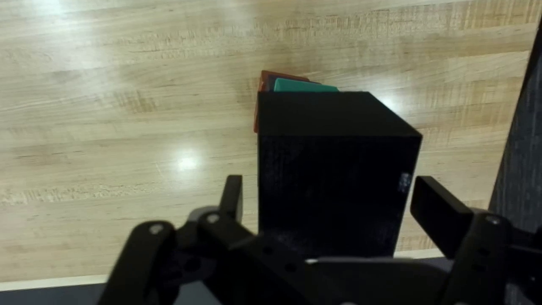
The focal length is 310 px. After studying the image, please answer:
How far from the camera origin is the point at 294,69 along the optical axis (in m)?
0.32

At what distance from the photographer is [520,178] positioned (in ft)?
4.78

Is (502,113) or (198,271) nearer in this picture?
(198,271)

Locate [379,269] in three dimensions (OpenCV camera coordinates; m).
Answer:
(0.032, 0.034, 0.092)

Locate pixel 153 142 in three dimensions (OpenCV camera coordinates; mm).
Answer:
(-135, -12, 355)

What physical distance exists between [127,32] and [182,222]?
23.2cm

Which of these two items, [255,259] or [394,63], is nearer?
[255,259]

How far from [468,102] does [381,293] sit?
32.4 cm

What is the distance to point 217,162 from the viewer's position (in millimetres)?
366

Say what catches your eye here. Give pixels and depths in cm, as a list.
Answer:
- big black block [338,169]: 13.3 cm

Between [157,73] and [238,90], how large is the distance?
8.5 cm

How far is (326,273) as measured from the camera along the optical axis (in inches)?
3.37

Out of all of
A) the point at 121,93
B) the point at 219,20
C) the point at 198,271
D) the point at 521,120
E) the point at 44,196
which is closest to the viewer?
the point at 198,271

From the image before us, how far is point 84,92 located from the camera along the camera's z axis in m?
0.33

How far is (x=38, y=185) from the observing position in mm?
383

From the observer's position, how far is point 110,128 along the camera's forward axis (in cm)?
34.7

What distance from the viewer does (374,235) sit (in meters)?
0.15

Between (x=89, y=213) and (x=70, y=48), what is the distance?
0.679 feet
